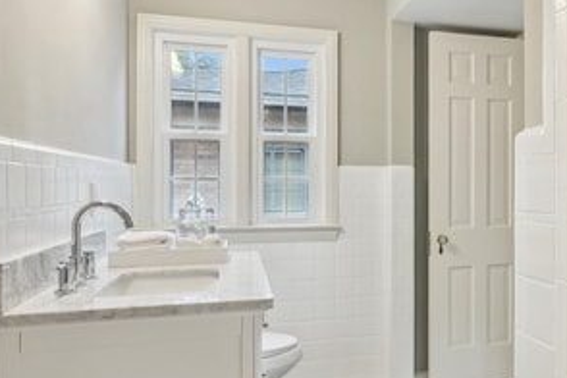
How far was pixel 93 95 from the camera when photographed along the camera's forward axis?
95.0 inches

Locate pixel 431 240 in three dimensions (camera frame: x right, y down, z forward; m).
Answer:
(0.91, 0.32, 3.04)

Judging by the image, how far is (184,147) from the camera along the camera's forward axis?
325 centimetres

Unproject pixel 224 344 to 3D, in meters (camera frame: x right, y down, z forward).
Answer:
(-0.13, 0.39, 1.37)

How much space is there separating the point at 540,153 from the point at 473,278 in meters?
2.25

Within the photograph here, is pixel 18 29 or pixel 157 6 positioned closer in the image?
pixel 18 29

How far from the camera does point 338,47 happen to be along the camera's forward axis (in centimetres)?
317

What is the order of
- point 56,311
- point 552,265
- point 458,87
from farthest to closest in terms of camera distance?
1. point 458,87
2. point 56,311
3. point 552,265

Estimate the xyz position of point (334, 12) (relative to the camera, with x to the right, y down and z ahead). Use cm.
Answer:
(33, -107, 317)

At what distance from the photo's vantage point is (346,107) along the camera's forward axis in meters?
3.18

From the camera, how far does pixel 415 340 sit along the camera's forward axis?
126 inches

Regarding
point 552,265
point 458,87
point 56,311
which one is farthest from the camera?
point 458,87

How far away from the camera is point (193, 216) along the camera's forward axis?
9.32ft

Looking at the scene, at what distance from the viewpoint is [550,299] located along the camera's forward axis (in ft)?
3.10

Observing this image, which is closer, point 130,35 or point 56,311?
point 56,311

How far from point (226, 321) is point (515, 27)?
269 centimetres

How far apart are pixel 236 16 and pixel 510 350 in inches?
103

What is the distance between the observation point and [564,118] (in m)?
0.90

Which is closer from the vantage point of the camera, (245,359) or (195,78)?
(245,359)

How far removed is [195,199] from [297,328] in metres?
0.95

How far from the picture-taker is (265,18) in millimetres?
3162

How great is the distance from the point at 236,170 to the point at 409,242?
111 centimetres

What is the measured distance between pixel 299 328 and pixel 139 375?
1.84 meters
